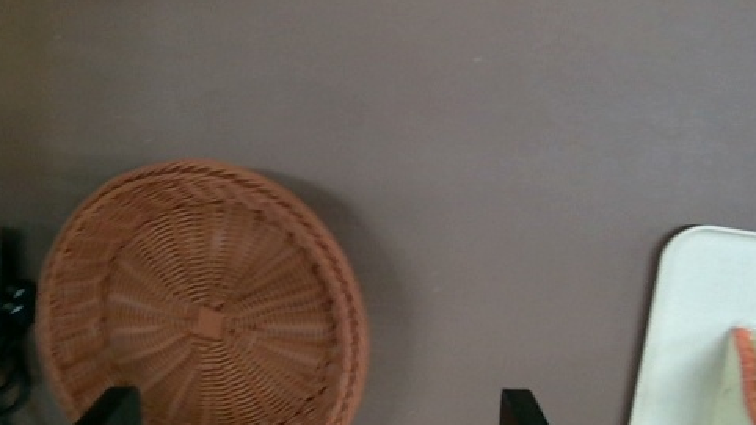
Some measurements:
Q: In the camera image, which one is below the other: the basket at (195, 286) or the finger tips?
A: The finger tips
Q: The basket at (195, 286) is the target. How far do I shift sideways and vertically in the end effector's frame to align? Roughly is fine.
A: Left 14 cm; down 9 cm
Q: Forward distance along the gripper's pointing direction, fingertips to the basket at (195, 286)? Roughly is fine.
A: 37 cm
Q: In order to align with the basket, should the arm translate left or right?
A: Left
